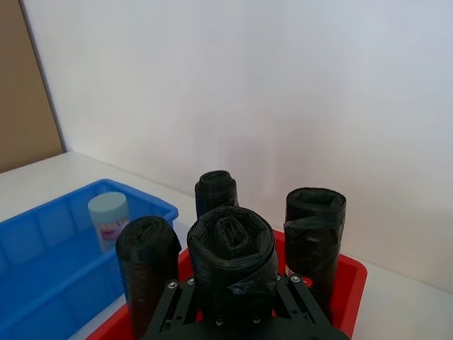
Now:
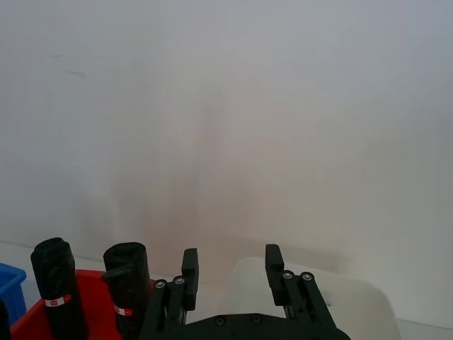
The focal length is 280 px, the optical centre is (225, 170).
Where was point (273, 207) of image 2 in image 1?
out of view
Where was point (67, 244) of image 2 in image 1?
[233, 181]
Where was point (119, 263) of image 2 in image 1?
[307, 212]
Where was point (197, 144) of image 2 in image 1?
[415, 64]
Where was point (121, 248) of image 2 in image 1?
[310, 193]
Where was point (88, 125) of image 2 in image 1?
[255, 48]
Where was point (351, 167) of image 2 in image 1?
out of view
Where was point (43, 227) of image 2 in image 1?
[191, 170]
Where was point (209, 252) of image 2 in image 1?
[394, 227]
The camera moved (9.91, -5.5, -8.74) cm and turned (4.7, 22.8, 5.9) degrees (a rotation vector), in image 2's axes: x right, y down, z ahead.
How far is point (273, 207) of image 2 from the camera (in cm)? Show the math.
In image 1: out of view, so can't triangulate
Estimated depth: about 43.0 cm
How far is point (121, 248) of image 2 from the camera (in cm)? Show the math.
In image 1: (310, 193)
Lens distortion: small
Without the rotation = (310, 193) rotated by (-4.7, -22.8, -5.9) degrees = (199, 212)
Shift in x = 199 - 121 = 78 px
Pixels from centre = 199 - 225 = -26 px
Depth = (focal length * move right - pixels from centre * move ahead) / shift = (280 * 9.91 - (-26) * (-8.74)) / 78 = (2774.8 - 227.24) / 78 = 2547.56 / 78 = 32.7 cm
